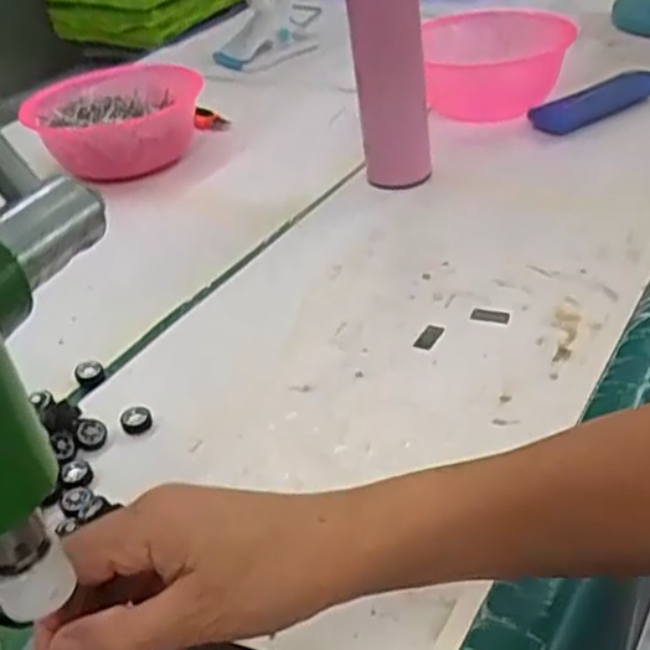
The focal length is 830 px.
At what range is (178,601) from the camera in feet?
0.990

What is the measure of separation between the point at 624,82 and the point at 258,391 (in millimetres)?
603

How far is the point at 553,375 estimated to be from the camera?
543 millimetres

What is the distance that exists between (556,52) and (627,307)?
0.410 m

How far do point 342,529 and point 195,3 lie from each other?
192.3 centimetres

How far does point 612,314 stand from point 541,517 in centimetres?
30.2

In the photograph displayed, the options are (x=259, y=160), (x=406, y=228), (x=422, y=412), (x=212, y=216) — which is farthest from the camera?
(x=259, y=160)

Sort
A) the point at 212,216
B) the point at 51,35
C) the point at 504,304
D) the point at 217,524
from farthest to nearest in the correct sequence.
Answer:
the point at 51,35 > the point at 212,216 > the point at 504,304 > the point at 217,524

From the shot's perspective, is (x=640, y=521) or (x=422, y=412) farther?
(x=422, y=412)

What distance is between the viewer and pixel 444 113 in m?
0.915

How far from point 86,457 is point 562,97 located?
2.113 ft

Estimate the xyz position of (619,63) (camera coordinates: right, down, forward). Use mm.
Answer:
(354, -314, 991)

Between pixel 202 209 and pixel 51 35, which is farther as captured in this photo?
pixel 51 35

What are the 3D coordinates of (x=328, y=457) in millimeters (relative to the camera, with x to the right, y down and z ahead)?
(2, 81, 506)

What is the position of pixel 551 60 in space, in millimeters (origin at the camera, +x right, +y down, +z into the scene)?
(245, -286, 895)

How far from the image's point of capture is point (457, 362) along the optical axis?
561 mm

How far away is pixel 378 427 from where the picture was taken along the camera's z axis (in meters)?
0.515

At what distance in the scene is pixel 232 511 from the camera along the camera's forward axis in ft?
1.056

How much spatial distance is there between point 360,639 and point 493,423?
0.170 meters

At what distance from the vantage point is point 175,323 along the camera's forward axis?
64.3cm

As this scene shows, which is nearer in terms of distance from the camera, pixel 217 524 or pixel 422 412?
pixel 217 524

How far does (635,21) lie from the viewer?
1.128 meters

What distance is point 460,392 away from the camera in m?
0.532
